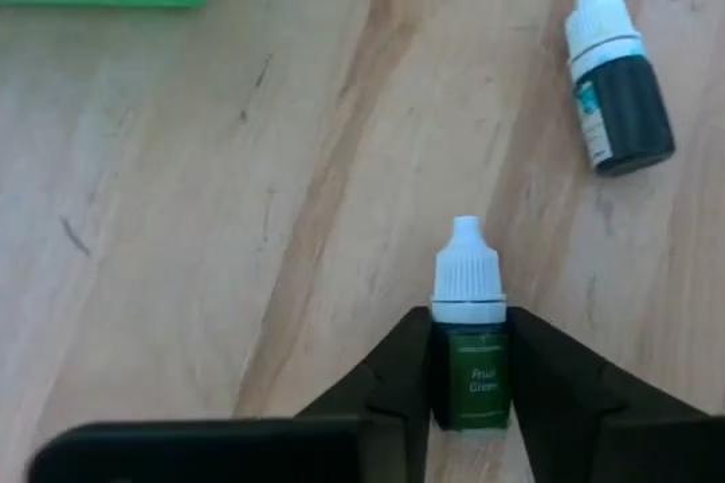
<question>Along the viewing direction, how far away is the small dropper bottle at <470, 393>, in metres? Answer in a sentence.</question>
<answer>The depth of the small dropper bottle at <470, 393> is 0.091m.</answer>
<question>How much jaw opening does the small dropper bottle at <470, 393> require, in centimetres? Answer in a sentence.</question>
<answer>Width-wise, the small dropper bottle at <470, 393> comes in at 1.6cm.</answer>
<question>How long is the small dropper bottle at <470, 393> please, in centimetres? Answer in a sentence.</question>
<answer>In the real world, the longest dimension of the small dropper bottle at <470, 393> is about 4.7cm.</answer>
